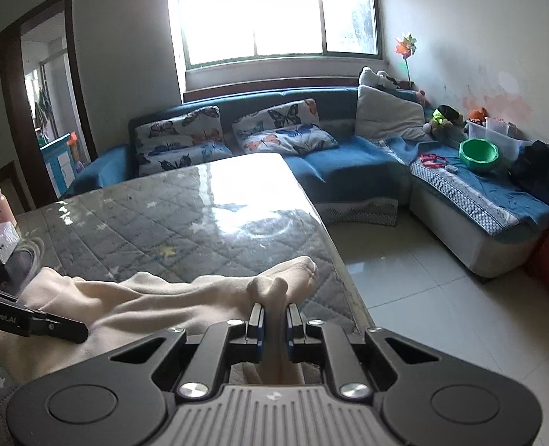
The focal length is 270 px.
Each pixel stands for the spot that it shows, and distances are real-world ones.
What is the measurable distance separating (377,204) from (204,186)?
122.4 cm

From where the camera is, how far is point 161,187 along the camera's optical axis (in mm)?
512

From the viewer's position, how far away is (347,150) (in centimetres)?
160.5

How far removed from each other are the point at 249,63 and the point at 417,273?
2214 millimetres

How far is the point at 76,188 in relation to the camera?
113.1cm

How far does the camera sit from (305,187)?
141.8cm

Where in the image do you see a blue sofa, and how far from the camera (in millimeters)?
(347, 166), 1382 millimeters

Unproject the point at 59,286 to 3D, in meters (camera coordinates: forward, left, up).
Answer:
(0.194, 0.205, -0.055)

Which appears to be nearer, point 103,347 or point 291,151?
point 103,347

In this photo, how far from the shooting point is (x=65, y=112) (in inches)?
119.84

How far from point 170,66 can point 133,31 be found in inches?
17.19

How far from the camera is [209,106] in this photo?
170.3 centimetres

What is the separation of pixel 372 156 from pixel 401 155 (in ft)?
0.65

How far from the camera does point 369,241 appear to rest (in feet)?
4.59

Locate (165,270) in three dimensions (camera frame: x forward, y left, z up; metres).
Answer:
(0.290, 0.125, -0.052)

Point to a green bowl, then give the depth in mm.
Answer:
[479, 151], 1200 mm

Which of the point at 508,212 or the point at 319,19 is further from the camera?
the point at 319,19

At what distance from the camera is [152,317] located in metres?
0.17

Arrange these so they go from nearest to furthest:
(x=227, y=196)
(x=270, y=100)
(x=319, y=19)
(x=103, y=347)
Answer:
1. (x=103, y=347)
2. (x=227, y=196)
3. (x=270, y=100)
4. (x=319, y=19)

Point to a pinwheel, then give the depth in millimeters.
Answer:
(406, 47), 1714 millimeters
